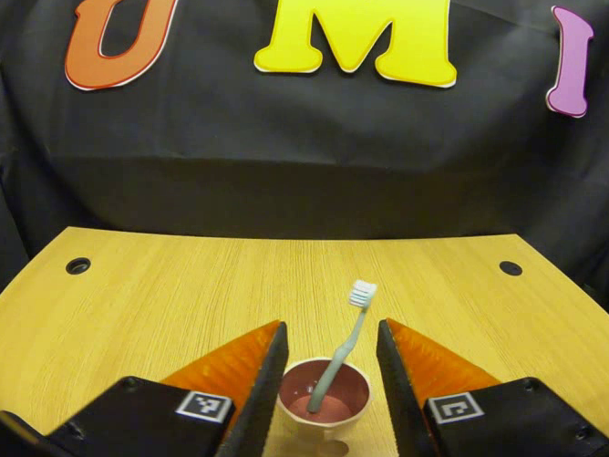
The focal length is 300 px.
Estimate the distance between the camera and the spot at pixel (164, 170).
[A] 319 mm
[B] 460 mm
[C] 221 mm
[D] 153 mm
B
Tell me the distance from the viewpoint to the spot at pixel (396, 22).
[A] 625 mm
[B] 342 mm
B
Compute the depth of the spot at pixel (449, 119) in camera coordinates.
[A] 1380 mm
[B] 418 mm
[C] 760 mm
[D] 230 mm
B
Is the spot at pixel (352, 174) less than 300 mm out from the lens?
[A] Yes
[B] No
B
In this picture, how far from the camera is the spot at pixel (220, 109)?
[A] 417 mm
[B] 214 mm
A
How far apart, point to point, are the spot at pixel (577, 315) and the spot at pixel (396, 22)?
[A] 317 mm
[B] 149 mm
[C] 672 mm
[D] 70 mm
C
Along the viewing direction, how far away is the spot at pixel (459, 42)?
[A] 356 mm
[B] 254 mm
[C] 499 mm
A
